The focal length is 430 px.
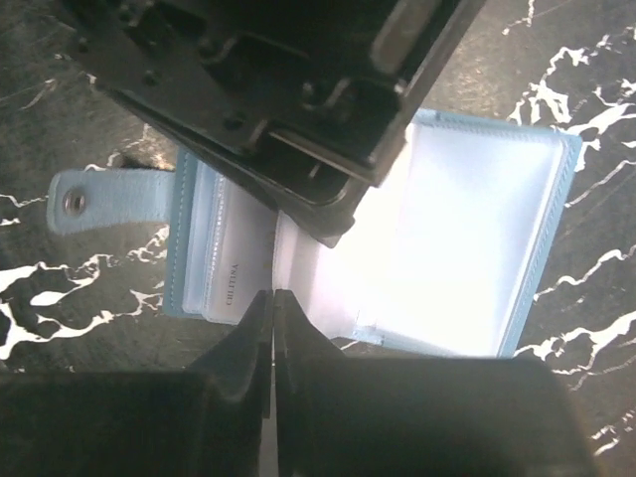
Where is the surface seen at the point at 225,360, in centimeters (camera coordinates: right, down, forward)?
(-1.8, 2.4, 8.3)

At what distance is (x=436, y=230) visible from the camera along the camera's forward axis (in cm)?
17.8

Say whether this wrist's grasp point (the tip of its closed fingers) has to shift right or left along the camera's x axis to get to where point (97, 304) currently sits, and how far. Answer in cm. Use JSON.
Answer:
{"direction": "left", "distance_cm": 8.4}

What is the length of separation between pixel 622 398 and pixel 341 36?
10.06 inches

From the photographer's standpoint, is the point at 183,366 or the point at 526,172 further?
the point at 183,366

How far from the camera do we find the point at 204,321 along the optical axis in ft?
0.635

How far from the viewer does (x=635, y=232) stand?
0.210 metres

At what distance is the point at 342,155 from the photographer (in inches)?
2.56

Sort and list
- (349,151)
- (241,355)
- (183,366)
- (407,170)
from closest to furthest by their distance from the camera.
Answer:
(349,151) → (241,355) → (407,170) → (183,366)

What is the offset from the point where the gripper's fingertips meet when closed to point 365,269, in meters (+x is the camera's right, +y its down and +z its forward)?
(0.034, -0.008, 0.029)

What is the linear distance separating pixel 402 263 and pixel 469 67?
0.278ft

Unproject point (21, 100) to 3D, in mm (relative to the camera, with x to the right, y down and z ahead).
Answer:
(-118, -55, 161)

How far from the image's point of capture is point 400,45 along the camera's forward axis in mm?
69

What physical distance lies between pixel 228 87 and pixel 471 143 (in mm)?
127

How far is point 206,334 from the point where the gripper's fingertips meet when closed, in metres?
0.065

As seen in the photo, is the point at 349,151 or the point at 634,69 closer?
the point at 349,151

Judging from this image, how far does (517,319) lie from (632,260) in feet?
0.240

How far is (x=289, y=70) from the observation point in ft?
0.220

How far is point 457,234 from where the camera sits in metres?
0.178

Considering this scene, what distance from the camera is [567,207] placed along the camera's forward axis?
7.98 inches

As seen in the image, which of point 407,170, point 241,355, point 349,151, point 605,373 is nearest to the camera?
point 349,151

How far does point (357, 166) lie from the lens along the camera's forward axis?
0.065 metres

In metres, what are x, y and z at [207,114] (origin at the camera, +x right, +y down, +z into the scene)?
(-0.019, -0.022, 0.074)

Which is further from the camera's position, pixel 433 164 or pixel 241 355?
pixel 433 164

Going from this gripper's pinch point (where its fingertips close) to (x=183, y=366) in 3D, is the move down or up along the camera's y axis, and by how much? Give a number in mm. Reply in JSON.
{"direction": "down", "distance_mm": 40}

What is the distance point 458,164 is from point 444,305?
58 millimetres

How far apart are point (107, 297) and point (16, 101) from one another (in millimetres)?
89
